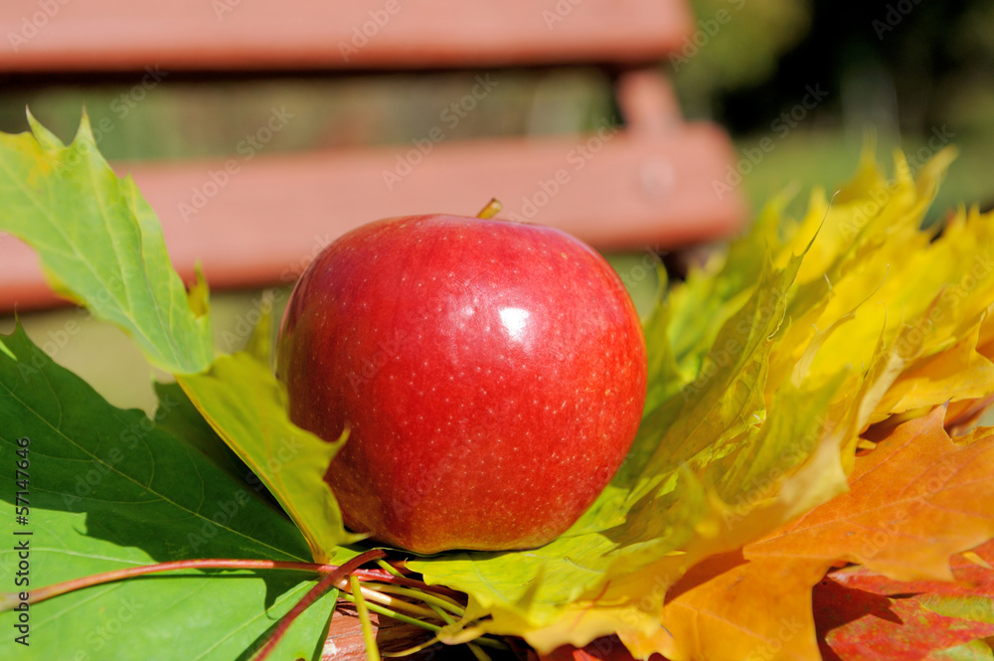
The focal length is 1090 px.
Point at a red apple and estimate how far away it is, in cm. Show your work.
Position in the image: (464, 377)
Edges: (288, 308), (628, 442)
Size in the image = √((628 - 288)² + (442 - 308)²) = 365 px
Actual size ≈ 7.8 cm
Distance = focal length · actual size / size in the image = 1090 · 7.8 / 365 = 23.3 cm
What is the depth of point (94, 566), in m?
0.22
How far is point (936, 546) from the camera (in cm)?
20.4
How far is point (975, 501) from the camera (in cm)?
20.8
